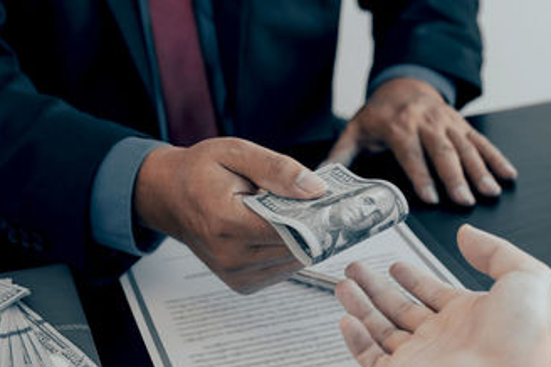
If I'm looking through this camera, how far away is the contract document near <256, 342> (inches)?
Roughly 35.0 inches

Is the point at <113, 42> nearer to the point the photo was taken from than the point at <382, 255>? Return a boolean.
False

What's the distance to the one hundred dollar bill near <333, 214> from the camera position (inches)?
Roughly 34.5 inches

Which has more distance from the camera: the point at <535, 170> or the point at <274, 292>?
The point at <535, 170>

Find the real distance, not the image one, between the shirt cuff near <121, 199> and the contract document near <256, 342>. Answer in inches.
Roughly 6.5 inches

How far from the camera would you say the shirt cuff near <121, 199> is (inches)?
Roughly 38.3 inches

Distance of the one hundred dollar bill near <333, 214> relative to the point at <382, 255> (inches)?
Roughly 5.0 inches

